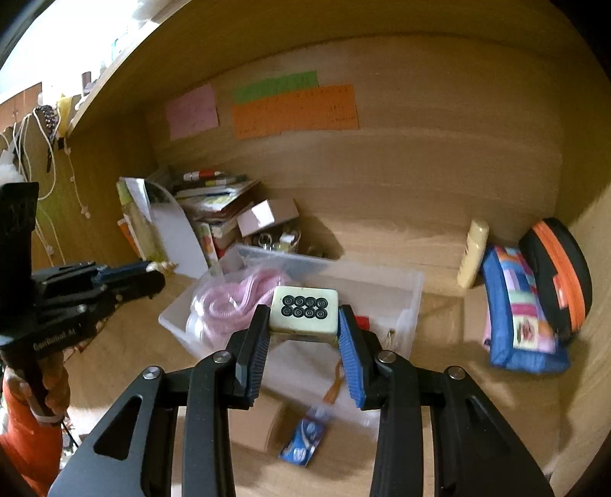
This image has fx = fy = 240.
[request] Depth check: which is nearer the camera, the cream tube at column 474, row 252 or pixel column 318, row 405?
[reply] pixel column 318, row 405
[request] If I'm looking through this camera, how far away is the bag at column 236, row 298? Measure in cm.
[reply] 23.3
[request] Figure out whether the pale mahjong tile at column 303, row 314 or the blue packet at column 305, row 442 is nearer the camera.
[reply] pale mahjong tile
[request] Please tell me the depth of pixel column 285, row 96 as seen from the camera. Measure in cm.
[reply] 29.3
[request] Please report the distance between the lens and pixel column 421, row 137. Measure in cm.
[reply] 25.4
